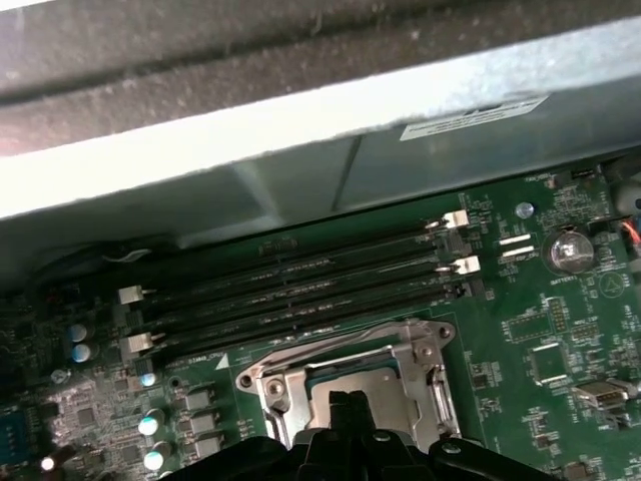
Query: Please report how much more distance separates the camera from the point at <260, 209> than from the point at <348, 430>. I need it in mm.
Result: 41
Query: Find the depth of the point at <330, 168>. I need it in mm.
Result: 99
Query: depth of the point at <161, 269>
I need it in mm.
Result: 184
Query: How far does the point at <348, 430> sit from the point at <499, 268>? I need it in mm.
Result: 115
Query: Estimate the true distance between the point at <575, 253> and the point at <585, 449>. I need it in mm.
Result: 92
